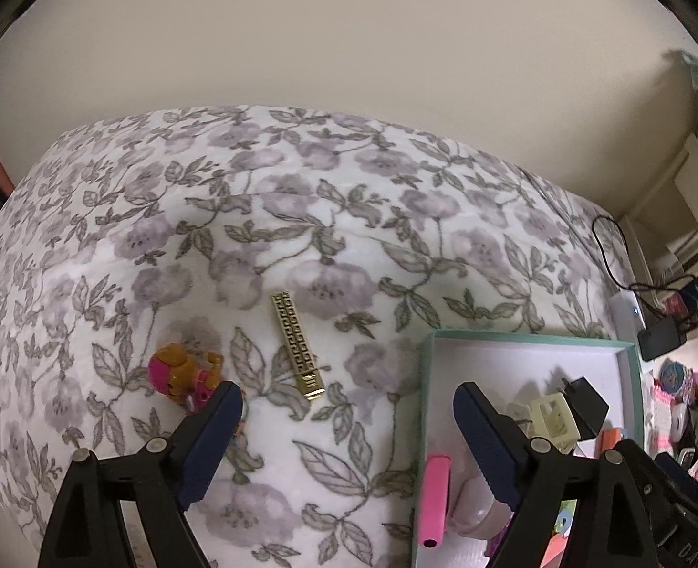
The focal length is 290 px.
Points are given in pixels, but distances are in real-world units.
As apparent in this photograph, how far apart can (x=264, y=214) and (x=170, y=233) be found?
101 mm

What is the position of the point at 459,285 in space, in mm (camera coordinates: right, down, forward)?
(101, 1, 257)

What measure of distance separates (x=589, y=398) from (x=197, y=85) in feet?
2.219

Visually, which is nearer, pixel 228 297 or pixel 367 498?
pixel 367 498

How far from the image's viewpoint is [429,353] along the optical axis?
20.1cm

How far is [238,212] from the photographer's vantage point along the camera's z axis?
271 mm

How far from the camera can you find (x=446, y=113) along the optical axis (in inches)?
14.65

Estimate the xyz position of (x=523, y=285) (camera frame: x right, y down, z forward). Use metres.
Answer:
(0.182, -0.002, 0.268)

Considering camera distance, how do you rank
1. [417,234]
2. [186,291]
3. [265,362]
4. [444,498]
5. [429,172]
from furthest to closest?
[429,172], [417,234], [186,291], [265,362], [444,498]

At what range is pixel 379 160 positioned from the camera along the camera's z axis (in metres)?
0.335

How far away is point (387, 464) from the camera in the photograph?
182 mm

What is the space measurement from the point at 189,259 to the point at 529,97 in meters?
0.497

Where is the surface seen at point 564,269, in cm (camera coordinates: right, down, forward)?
(26.0, -2.3, 28.6)

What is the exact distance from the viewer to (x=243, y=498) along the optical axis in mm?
157

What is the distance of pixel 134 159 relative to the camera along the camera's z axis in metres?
0.318

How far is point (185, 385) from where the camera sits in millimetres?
171

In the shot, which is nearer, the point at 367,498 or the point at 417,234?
the point at 367,498

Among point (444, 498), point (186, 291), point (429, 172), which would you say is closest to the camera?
point (444, 498)

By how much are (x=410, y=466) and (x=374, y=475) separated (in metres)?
0.027

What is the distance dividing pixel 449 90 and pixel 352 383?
15.98 inches

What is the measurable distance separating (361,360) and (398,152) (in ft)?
0.885

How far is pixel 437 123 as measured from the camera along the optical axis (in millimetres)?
387

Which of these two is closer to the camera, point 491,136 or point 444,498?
point 444,498
